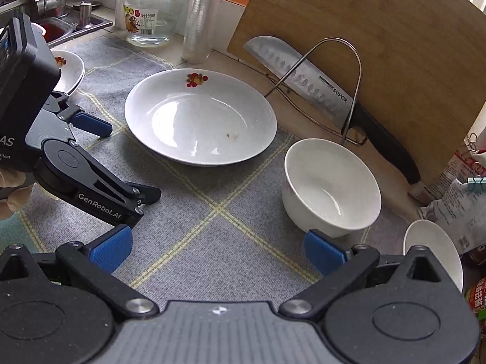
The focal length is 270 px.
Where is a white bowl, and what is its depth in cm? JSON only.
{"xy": [209, 118], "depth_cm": 34.3}
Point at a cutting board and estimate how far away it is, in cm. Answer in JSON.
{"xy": [433, 54], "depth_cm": 23.0}
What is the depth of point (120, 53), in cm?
42.9
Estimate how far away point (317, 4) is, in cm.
28.8
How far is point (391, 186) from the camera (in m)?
0.34
